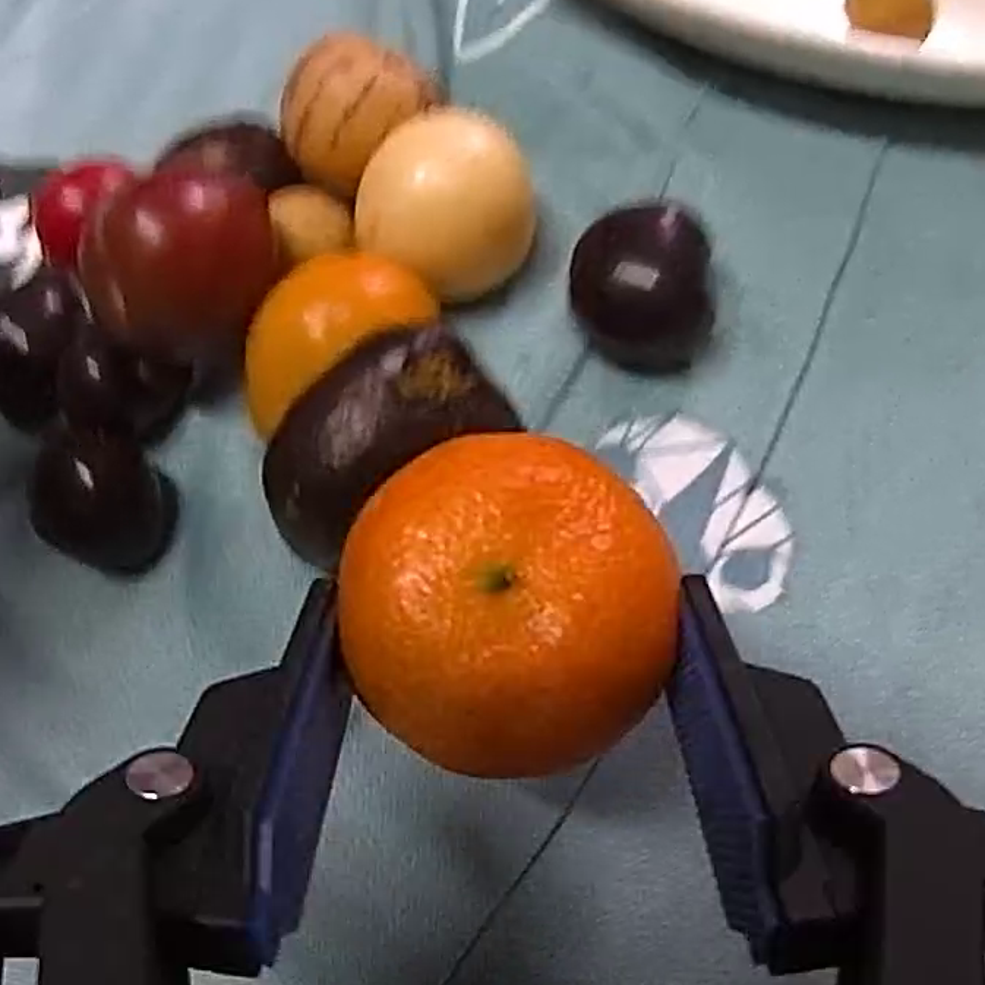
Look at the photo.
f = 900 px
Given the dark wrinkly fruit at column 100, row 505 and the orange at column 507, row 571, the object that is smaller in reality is the dark wrinkly fruit.
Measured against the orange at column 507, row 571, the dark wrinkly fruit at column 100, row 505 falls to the left in the image.
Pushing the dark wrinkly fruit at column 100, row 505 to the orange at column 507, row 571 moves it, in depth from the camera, closer
